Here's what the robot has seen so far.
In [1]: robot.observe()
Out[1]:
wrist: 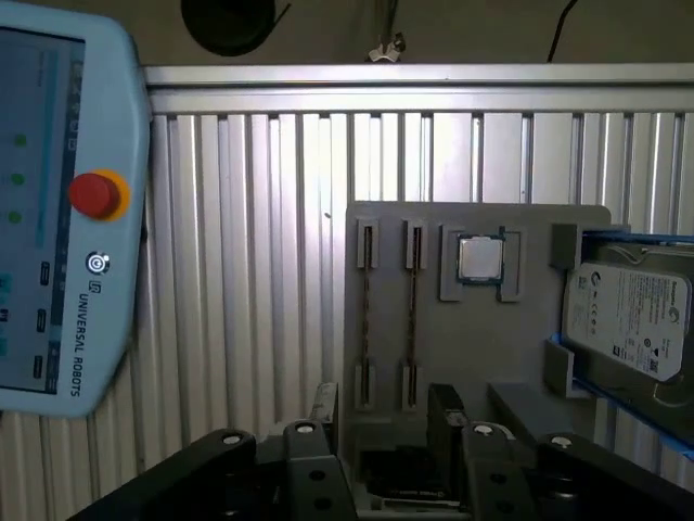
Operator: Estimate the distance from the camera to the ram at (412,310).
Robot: About 335 millimeters
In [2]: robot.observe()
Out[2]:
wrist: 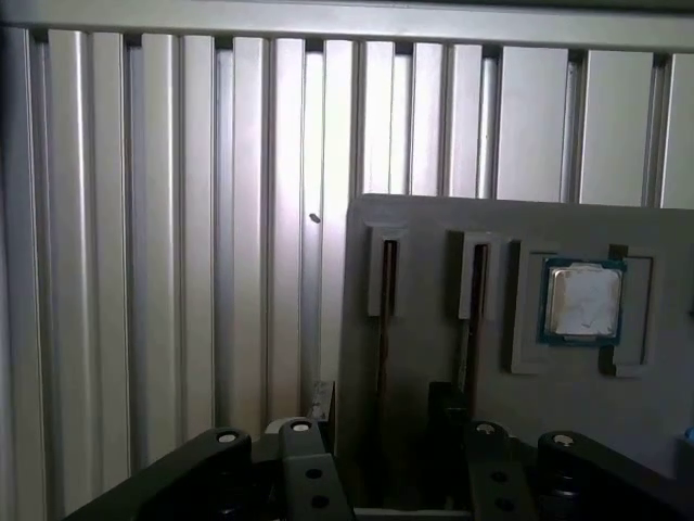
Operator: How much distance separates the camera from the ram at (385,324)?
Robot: About 185 millimeters
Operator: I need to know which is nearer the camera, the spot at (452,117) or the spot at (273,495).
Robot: The spot at (273,495)
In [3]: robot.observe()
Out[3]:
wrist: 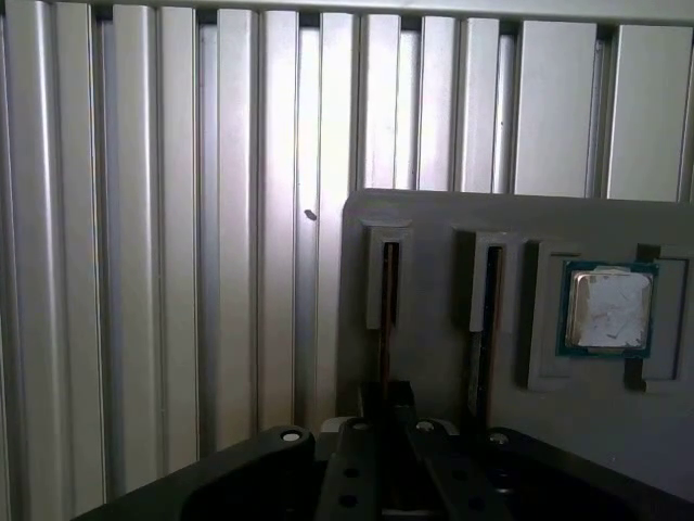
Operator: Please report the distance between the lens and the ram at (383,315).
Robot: About 163 millimeters
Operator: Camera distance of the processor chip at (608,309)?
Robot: About 161 millimeters
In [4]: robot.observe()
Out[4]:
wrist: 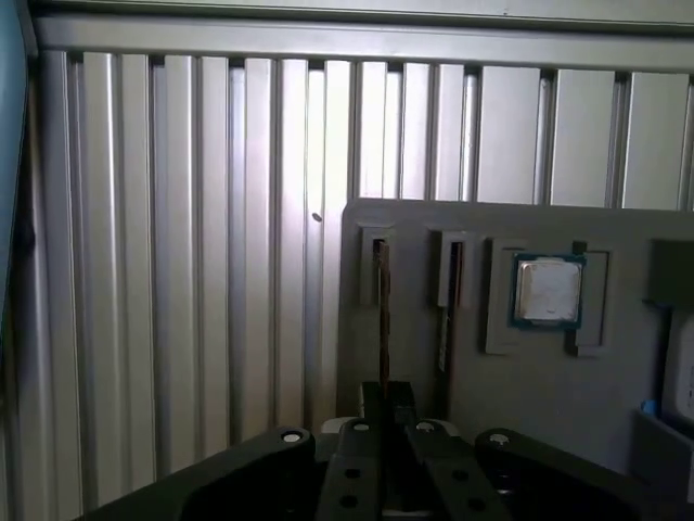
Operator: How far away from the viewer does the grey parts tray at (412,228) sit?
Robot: About 214 millimeters
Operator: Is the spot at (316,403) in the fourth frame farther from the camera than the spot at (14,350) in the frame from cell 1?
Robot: No
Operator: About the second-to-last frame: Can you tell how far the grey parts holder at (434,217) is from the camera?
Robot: About 166 millimeters
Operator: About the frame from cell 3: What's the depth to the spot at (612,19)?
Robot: About 168 millimeters
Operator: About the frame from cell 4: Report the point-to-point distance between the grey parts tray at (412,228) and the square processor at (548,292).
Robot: About 73 millimeters
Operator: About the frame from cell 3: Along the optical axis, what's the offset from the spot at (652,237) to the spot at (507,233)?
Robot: About -23 millimeters
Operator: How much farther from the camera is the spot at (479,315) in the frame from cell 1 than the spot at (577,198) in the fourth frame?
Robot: 118 millimeters
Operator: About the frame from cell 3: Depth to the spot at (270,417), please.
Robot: About 177 millimeters
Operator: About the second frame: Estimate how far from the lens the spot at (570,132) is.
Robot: About 196 millimeters
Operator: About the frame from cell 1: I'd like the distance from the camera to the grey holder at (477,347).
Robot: About 341 millimeters
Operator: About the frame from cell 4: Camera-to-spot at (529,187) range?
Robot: About 220 millimeters
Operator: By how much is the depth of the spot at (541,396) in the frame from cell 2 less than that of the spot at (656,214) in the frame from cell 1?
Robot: 142 millimeters
